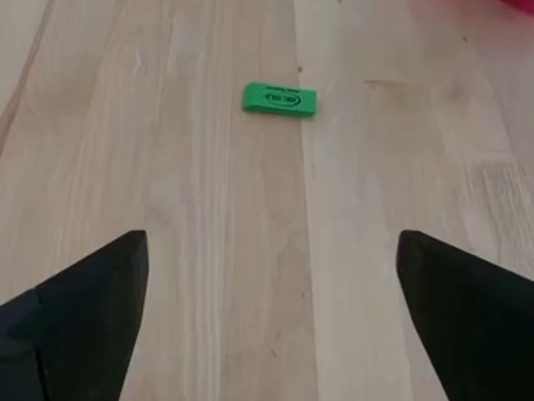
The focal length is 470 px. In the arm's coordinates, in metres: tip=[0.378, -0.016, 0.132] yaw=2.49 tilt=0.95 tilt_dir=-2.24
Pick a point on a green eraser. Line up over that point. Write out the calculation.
Green eraser: pixel (271, 99)
Going straight down, the gripper lands at: (240, 365)
Gap right in the picture ≈ 0.022 m
Gap up in the picture ≈ 0.164 m
Picture right, in the arm's axes = (cos(yaw), sin(yaw)) = (cos(2.49), sin(2.49)) = (-0.795, 0.606)
Picture up, in the arm's axes = (-sin(yaw), cos(yaw)) = (-0.606, -0.795)
Move = gap right × picture right + gap up × picture up = 0.022 × (-0.795, 0.606) + 0.164 × (-0.606, -0.795) = (-0.117, -0.117) m
Goal = tip + move = (0.378, -0.016) + (-0.117, -0.117) = (0.261, -0.133) m
Distance to move = √((-0.117)² + (-0.117)²) = 0.165 m
Lined up to begin with (within 0.02 m)? 0.165 ≥ 0.02, so no
